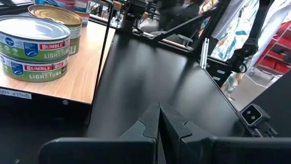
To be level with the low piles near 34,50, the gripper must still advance 88 mm.
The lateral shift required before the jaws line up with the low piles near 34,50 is 151 mm to the left.
